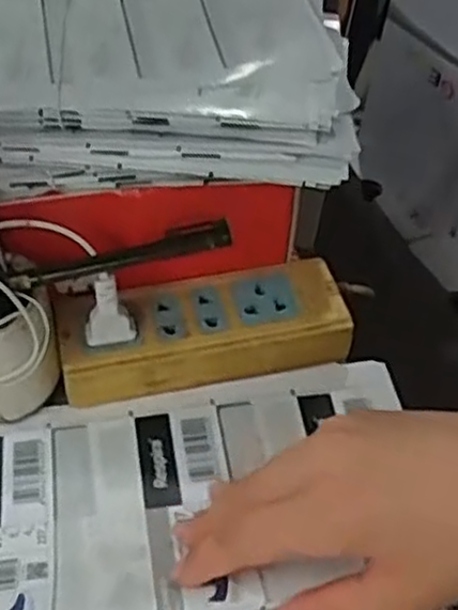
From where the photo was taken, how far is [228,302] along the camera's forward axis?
1.409 feet

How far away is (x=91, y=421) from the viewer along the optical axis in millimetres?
409

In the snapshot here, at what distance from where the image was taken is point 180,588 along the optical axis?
0.324 metres

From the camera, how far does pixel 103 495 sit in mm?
378

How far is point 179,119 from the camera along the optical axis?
38.2 cm

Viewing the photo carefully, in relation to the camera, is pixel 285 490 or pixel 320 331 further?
pixel 320 331

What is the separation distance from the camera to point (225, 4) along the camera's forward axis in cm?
43.6

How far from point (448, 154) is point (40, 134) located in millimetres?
488

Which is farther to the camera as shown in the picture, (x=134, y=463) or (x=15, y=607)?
(x=134, y=463)

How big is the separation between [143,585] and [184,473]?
0.071 meters

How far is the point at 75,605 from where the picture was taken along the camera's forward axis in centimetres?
32.4

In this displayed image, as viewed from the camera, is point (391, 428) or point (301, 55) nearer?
point (391, 428)

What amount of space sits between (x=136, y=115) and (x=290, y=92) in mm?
78

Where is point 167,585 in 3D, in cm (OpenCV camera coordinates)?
(-2.6, 11.8, 32.8)

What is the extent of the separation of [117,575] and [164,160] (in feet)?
0.624

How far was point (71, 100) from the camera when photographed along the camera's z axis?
38.1 cm

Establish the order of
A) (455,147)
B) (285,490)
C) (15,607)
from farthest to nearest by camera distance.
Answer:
(455,147)
(15,607)
(285,490)

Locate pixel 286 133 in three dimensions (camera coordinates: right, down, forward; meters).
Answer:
(0.027, -0.083, 0.384)

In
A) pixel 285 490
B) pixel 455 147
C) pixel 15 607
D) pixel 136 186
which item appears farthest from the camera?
pixel 455 147

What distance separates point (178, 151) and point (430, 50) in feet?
1.461

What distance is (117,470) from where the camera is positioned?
1.274 feet

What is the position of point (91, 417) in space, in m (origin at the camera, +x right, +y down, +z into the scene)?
(-0.072, 0.059, 0.411)

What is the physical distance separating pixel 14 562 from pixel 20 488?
0.136 feet
